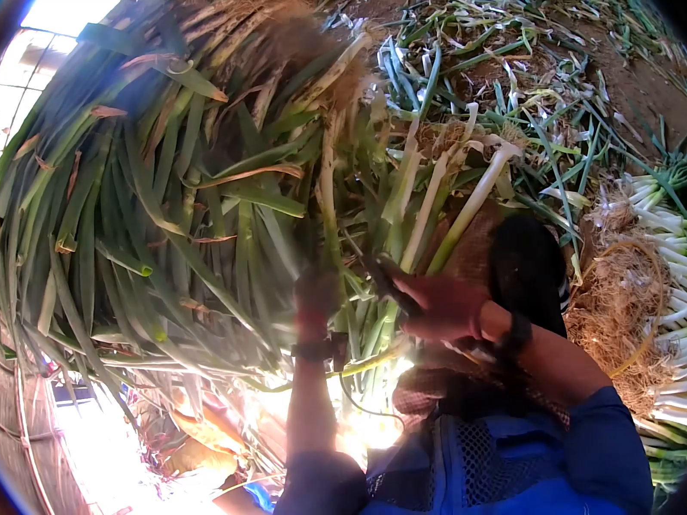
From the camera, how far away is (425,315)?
0.338 metres

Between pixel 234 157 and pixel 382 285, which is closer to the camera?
pixel 382 285

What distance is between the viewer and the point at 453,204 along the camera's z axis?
1.689 feet

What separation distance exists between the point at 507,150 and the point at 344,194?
1.240 ft

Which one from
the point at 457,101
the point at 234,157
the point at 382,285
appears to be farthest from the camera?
the point at 457,101

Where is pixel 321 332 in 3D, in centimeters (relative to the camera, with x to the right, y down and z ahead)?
(-3.6, 12.0, 40.8)

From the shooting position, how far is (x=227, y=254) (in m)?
0.464

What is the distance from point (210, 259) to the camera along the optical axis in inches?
18.48

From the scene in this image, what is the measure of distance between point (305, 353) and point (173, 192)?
0.348 metres

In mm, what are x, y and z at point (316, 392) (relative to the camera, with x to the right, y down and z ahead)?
(-44, 211, 371)

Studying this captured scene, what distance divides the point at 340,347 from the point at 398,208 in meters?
0.306

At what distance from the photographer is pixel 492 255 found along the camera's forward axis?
399mm

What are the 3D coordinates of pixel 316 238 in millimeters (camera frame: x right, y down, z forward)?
(-58, -41, 569)

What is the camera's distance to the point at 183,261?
1.273 feet

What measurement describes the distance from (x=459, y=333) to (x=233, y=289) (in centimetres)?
39.9

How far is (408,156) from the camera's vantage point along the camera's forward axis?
522 millimetres

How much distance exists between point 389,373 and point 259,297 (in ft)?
1.124

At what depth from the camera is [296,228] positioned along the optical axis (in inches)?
21.04

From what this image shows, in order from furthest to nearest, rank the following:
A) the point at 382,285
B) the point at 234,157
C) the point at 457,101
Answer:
the point at 457,101
the point at 234,157
the point at 382,285

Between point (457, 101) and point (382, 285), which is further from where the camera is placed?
point (457, 101)

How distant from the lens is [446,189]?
0.497 metres

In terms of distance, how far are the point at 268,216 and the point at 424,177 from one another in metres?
0.340
